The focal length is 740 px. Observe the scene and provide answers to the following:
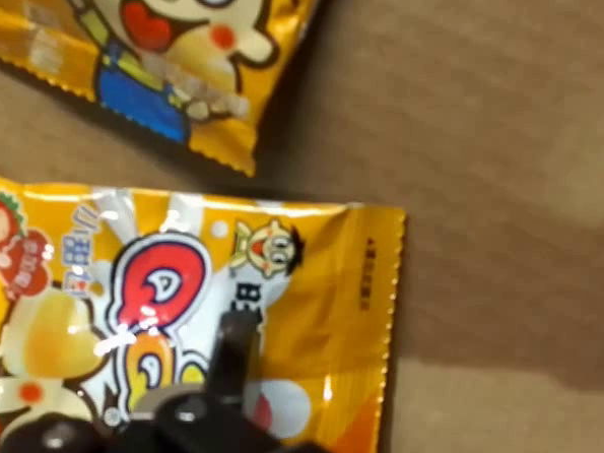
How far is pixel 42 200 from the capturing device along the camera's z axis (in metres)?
0.172

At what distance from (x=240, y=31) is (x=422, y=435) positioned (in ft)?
0.329

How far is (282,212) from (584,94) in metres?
0.068

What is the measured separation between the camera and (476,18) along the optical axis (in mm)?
159

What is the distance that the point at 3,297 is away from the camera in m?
0.178

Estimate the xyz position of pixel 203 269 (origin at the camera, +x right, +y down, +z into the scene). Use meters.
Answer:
(-0.022, 0.010, 0.166)

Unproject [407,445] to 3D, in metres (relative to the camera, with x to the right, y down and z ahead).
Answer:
(0.025, 0.052, 0.175)

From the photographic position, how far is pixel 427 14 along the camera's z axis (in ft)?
0.529

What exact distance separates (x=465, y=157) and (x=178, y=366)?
0.080 meters

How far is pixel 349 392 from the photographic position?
6.61 inches

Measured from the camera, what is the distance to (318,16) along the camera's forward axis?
16.6 centimetres

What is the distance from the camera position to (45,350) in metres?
0.176

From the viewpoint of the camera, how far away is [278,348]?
0.165 m

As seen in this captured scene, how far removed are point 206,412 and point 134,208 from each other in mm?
67

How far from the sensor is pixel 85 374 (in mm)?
174

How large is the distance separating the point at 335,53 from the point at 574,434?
102 mm

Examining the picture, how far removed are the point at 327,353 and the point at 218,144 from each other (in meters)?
0.052

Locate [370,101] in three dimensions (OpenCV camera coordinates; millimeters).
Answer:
(15, -28, 166)
